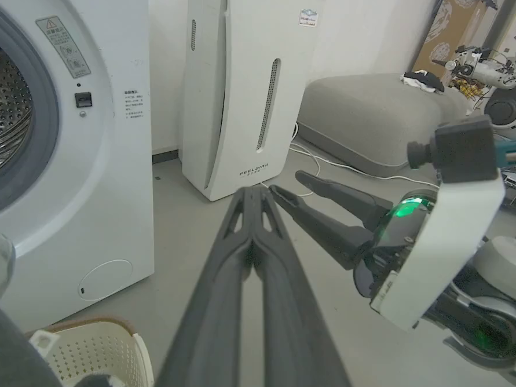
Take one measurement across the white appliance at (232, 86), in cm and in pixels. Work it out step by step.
Physical span ≈ 39.6 cm
Opposite edges: (184, 84), (303, 91)
Span in pixels = √((303 − 184)² + (91 − 84)²) = 119 px
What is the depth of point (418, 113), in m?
1.33
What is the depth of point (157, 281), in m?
0.73
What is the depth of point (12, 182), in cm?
41.1
